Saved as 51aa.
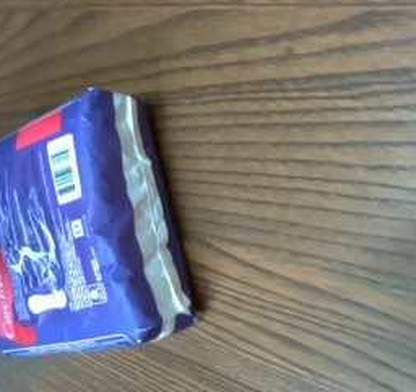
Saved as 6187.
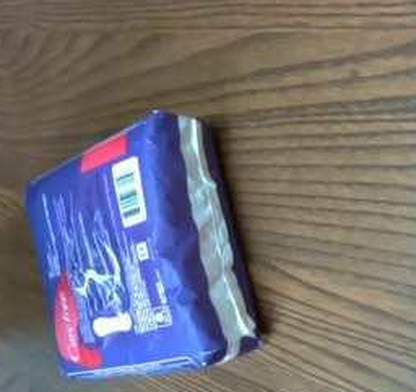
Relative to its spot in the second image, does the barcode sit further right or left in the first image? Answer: left
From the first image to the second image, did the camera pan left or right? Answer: left
